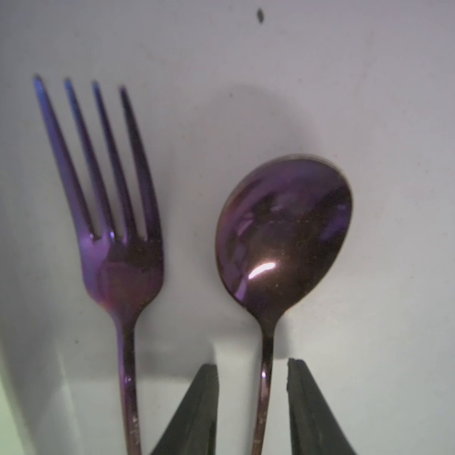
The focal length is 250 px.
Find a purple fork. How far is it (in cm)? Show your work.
Pixel: (119, 256)
Edges: (81, 266), (162, 246)
Apparent span = √((162 − 81)² + (266 − 246)²) = 83 px
Physical span ≈ 2.4 cm
Distance = focal length × physical span ÷ apparent span = 250 × 2.4 ÷ 83 = 7.2 cm
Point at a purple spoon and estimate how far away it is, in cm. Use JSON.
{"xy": [283, 237], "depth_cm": 7.4}
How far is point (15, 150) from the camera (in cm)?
6.7
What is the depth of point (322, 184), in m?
0.073
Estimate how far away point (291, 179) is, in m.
0.071
